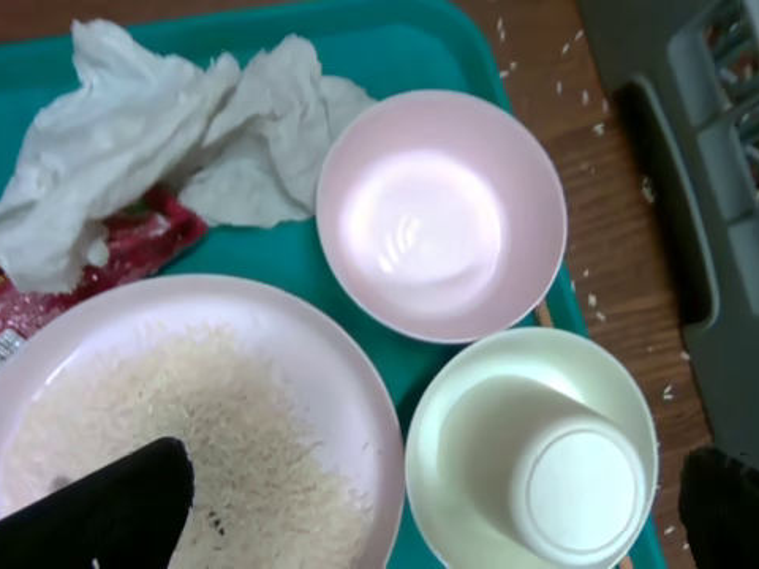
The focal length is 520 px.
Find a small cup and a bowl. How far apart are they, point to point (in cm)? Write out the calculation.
Small cup: pixel (579, 490), depth ≈ 19.0 cm
Bowl: pixel (475, 402), depth ≈ 22.5 cm
Difference in the image plane ≈ 4.4 cm
Depth difference = 22.5 - 19.0 = 3.5 cm
Distance = √(difference in the image plane² + depth difference²) = √(4.4² + 3.5²) = 5.6 cm
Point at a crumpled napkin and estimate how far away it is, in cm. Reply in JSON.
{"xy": [168, 128], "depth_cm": 21.0}
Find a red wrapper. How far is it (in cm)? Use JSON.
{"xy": [26, 293], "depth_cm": 19.8}
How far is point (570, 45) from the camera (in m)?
0.322
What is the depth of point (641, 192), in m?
0.319
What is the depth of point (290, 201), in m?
0.259
